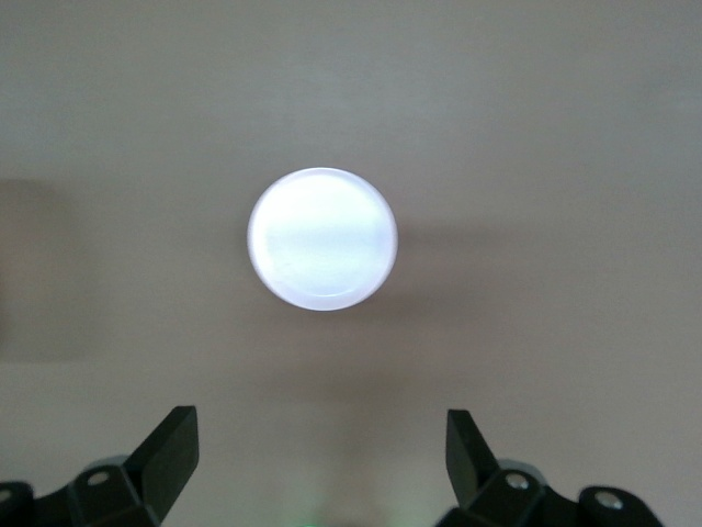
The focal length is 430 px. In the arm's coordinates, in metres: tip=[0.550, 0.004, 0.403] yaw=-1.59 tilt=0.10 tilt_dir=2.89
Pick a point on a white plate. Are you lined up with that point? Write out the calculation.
White plate: at (324, 238)
Where the gripper would land: (349, 245)
Error right in the image ~ -0.032 m
Error up in the image ~ 0.009 m
Image right, in the arm's axes = (cos(yaw), sin(yaw)) = (cos(-1.59), sin(-1.59)) = (-0.019, -1.000)
Image up, in the arm's axes = (-sin(yaw), cos(yaw)) = (1.000, -0.019)
Move = error right * image right + error up * image up = -0.032 * (-0.019, -1.000) + 0.009 * (1.000, -0.019) = (0.010, 0.032) m
New position = tip + move = (0.550, 0.004) + (0.010, 0.032) = (0.560, 0.036) m
Length of the move = sqrt(0.010**2 + 0.032**2) = 0.034 m
Lined up (within 0.02 m)? 0.034 >= 0.02, so no
